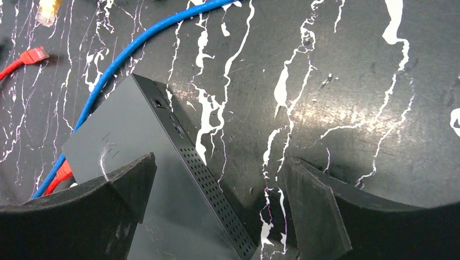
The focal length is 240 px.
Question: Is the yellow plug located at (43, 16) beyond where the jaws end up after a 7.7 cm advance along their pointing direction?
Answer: yep

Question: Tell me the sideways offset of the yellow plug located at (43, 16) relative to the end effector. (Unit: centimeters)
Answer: 15.8 left

